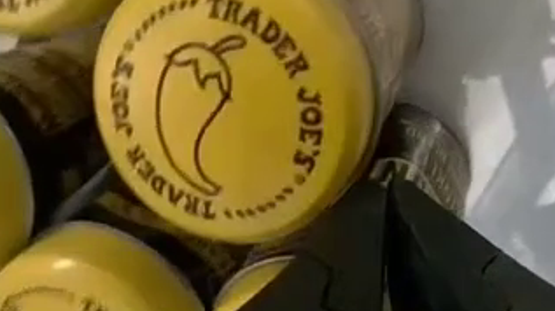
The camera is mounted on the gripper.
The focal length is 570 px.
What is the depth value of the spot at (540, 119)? 0.184 m
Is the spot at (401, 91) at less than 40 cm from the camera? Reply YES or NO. YES
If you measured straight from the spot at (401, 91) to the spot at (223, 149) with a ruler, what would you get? 0.115 m
